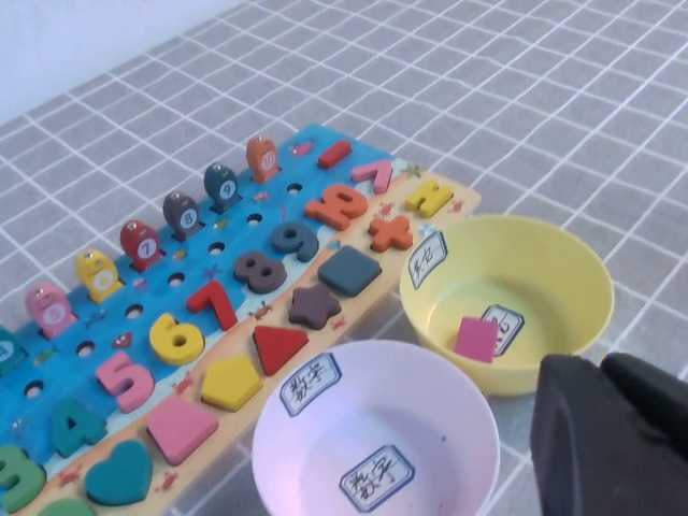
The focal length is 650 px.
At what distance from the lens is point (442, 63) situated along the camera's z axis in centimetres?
64.4

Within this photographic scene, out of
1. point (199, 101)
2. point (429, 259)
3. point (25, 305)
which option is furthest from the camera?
point (199, 101)

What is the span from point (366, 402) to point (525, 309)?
0.123 metres

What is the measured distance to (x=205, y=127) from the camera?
24.26 inches

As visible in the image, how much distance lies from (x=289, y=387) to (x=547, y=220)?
23.7 cm

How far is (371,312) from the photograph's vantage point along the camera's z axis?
1.425 ft

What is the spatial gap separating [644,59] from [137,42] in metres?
0.518

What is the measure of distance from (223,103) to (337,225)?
0.230m

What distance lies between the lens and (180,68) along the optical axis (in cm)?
69.9

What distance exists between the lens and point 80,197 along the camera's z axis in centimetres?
56.0

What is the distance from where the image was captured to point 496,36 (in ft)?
2.193

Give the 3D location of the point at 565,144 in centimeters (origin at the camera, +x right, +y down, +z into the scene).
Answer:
(17.9, -9.8, 53.4)

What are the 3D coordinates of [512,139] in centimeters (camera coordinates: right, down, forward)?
(13.9, -10.5, 54.8)

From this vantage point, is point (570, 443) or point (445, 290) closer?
point (570, 443)

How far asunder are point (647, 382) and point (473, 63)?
1.913ft

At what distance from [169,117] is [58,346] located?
0.277 meters

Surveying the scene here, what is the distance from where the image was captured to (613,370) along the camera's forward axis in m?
0.107

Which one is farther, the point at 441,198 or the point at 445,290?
the point at 441,198

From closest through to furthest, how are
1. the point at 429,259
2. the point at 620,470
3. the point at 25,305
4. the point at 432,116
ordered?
the point at 620,470, the point at 429,259, the point at 25,305, the point at 432,116

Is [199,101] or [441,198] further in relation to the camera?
[199,101]

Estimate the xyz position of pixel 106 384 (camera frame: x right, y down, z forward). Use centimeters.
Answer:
(-14.6, 7.3, 40.3)

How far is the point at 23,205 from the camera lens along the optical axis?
560 millimetres

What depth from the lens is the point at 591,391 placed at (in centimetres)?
9.6
